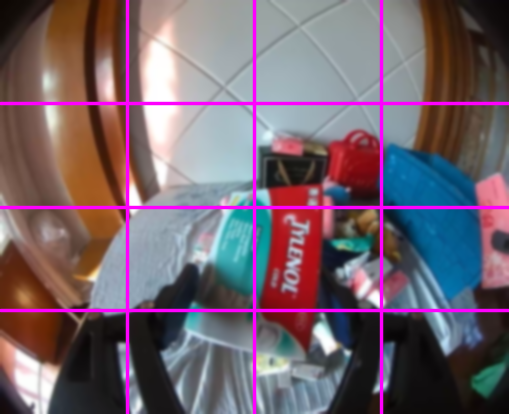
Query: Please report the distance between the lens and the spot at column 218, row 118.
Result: Around 738 mm
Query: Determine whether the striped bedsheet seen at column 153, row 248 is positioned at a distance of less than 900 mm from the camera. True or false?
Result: True
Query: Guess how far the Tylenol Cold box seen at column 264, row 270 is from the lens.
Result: Around 101 mm
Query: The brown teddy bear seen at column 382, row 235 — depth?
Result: Around 490 mm
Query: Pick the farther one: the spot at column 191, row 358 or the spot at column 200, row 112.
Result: The spot at column 200, row 112
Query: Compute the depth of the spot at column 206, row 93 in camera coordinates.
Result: Around 661 mm
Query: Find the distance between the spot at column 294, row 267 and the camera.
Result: Around 99 mm
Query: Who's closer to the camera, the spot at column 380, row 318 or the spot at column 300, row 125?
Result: The spot at column 380, row 318
